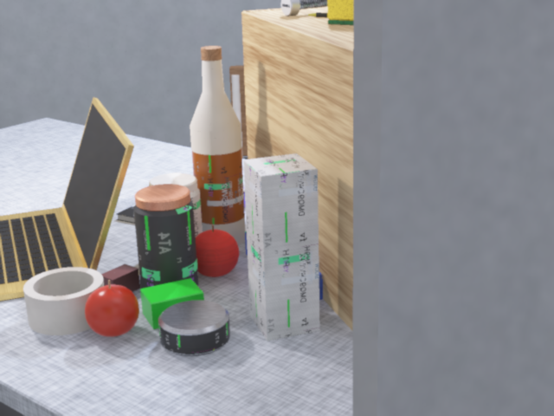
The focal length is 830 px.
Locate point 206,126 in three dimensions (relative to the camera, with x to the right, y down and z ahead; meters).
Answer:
(-0.103, -0.119, 1.218)

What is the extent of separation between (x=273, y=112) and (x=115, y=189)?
250 millimetres

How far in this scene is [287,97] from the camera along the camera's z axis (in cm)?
112.8

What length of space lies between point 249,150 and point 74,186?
303mm

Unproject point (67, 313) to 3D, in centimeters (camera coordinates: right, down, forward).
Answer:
(-25.8, 12.9, 102.5)

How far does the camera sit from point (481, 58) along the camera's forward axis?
593 millimetres

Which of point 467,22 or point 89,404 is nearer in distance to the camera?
point 467,22

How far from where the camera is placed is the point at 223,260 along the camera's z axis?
1.151m

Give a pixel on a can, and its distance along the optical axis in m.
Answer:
(194, 328), 0.967 m

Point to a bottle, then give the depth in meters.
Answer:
[218,152], 1.227 meters

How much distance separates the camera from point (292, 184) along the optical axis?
0.948 m

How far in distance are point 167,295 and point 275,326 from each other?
148 mm

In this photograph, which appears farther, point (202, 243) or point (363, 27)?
point (202, 243)

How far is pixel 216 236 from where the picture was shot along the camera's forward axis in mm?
1159

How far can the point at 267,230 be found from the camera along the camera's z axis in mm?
956

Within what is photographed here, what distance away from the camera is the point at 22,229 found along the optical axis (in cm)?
135.1

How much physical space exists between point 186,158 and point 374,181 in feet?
4.136

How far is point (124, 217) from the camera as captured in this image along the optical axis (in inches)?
55.28

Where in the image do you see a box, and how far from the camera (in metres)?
(282,244), 0.968 metres

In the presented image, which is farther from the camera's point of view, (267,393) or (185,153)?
(185,153)
